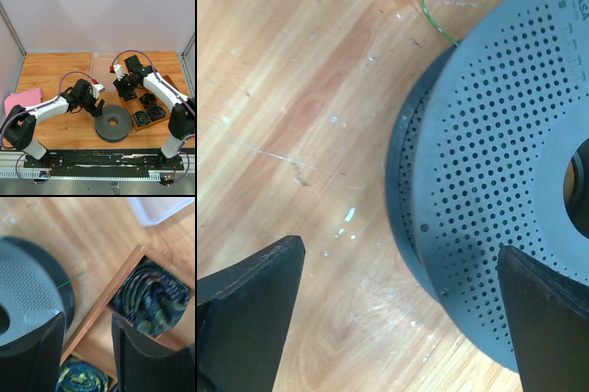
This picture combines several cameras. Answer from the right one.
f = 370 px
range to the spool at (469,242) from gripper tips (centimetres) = 3.2
